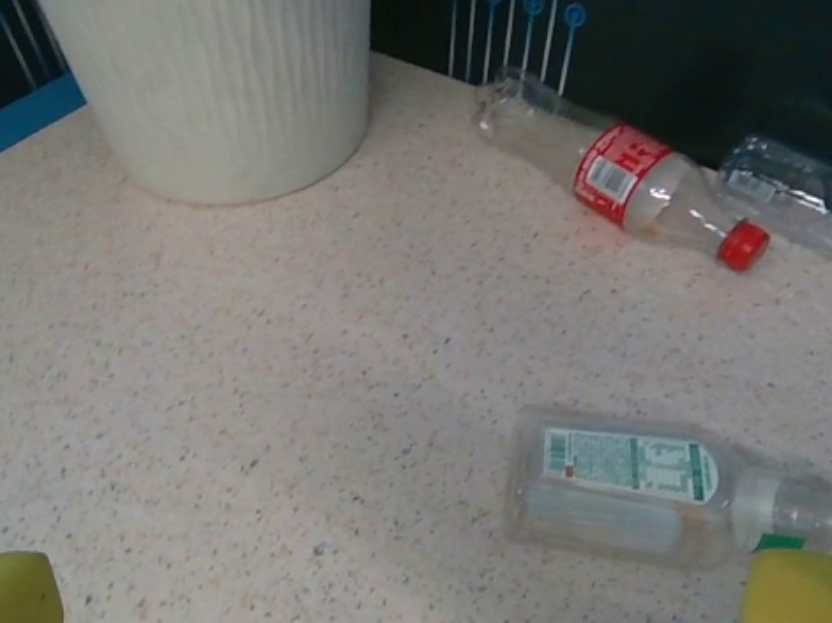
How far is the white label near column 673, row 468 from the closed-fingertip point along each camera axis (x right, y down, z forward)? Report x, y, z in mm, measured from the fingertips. (127, 28, 217)
